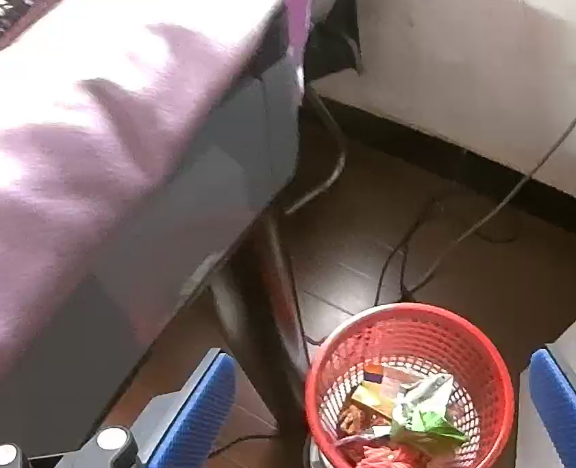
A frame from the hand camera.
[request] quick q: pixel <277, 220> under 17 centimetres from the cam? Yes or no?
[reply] no
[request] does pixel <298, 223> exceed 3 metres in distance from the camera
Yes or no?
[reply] no
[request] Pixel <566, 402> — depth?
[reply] 7.5 centimetres
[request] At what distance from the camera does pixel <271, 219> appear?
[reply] 28.3 centimetres
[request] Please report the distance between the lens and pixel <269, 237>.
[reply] 29.5 centimetres
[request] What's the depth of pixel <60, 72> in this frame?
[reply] 11.8 centimetres
